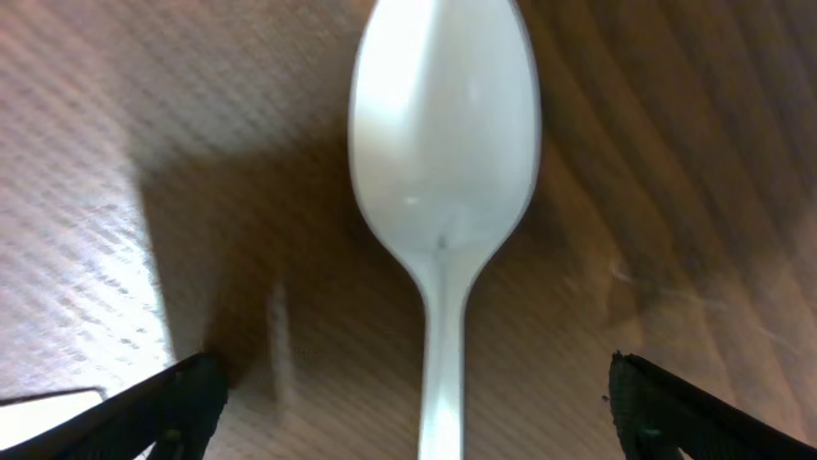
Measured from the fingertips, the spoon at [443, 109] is 6 centimeters away.
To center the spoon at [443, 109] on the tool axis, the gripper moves 1 centimeter right and 6 centimeters up.
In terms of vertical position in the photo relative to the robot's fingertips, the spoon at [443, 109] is further up.
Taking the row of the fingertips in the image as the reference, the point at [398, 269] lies above it.
